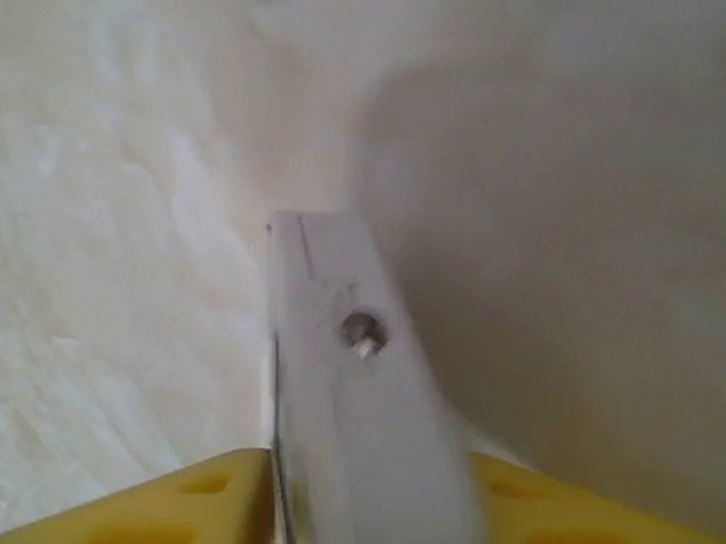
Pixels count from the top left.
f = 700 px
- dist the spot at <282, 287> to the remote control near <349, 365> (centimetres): 2
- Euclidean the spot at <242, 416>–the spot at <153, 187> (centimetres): 5
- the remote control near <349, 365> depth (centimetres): 7
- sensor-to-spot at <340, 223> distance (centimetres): 9
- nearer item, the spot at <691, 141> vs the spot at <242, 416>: spot at <691, 141>
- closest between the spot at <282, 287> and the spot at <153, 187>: spot at <282, 287>
